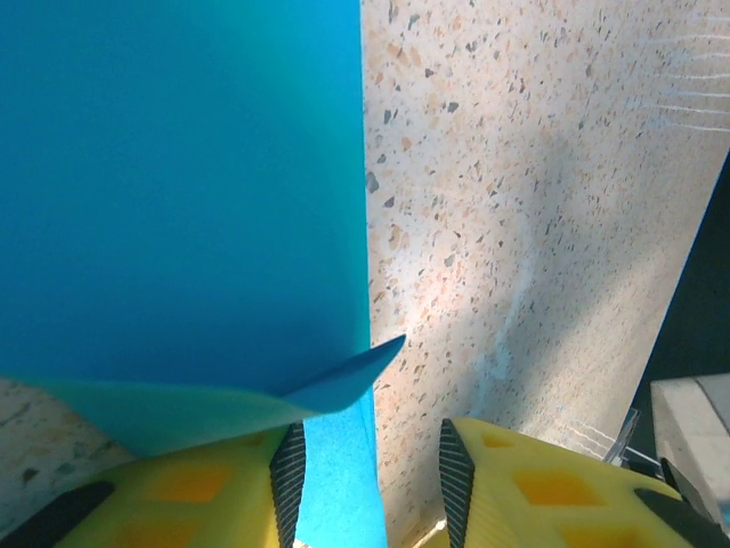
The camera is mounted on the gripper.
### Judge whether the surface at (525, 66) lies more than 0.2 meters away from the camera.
No.

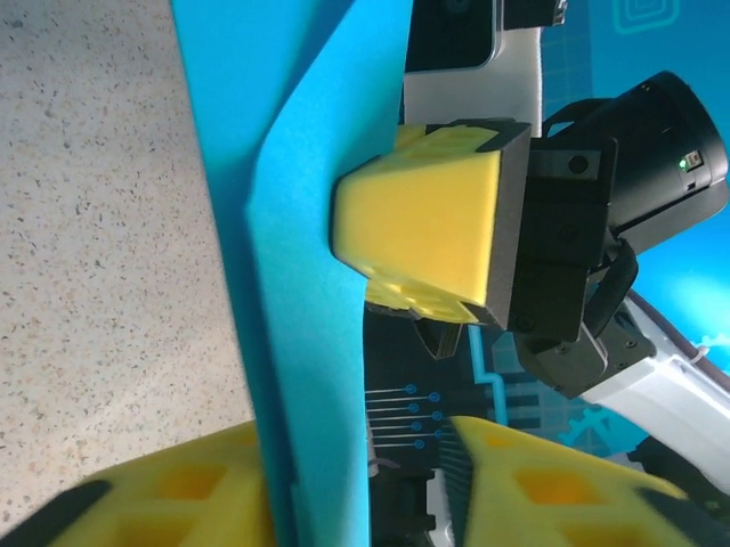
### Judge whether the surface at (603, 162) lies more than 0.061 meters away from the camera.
Yes.

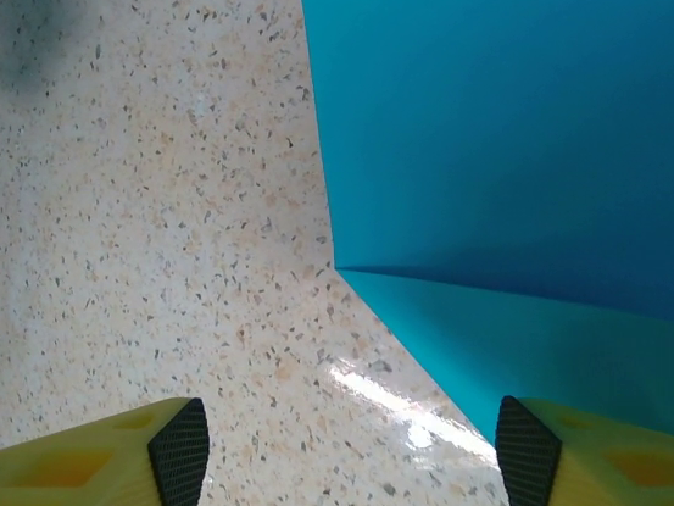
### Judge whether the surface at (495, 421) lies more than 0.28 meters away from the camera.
No.

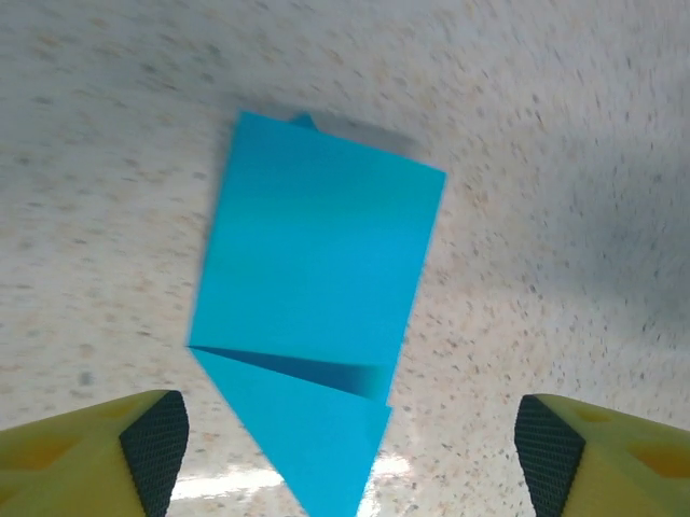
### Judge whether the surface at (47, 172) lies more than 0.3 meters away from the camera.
No.

